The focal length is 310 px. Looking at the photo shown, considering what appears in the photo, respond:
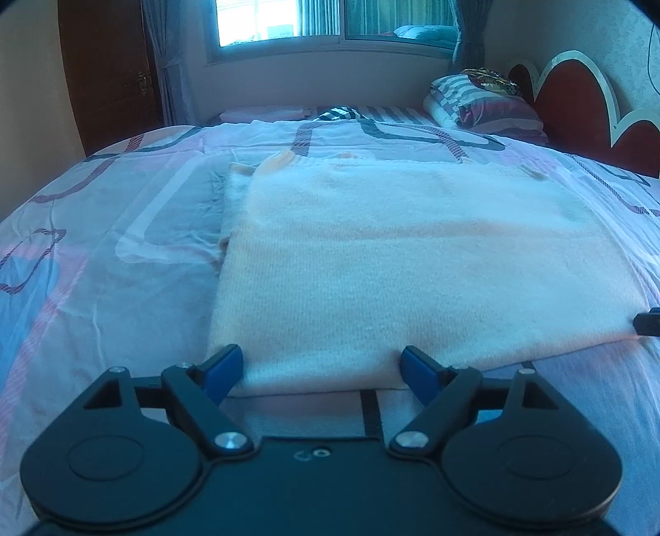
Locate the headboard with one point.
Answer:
(578, 103)

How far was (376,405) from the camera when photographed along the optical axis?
13.5cm

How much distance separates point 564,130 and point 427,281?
166.4cm

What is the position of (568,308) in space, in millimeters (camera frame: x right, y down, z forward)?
(177, 21, 169)

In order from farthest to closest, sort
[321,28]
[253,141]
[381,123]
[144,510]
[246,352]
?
[321,28], [381,123], [253,141], [246,352], [144,510]

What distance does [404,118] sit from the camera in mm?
1480

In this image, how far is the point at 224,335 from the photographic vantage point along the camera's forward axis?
0.515 ft

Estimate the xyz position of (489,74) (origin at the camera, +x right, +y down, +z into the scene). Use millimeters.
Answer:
(916, -1132, 1220)

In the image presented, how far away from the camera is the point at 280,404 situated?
137mm

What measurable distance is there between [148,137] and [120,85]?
1.799 m

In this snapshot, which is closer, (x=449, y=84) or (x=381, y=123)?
(x=381, y=123)

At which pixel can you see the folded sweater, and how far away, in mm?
[392,264], 201 mm

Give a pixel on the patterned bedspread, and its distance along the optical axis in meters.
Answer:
(123, 247), 0.229 meters

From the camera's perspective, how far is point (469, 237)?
0.743 ft

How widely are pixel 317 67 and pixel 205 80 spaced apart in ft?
2.355

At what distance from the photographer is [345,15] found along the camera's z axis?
53.50 inches

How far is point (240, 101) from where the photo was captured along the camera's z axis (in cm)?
166.5

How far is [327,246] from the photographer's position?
0.703ft

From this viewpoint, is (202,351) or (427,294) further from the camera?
(427,294)

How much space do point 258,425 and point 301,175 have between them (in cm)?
23.1
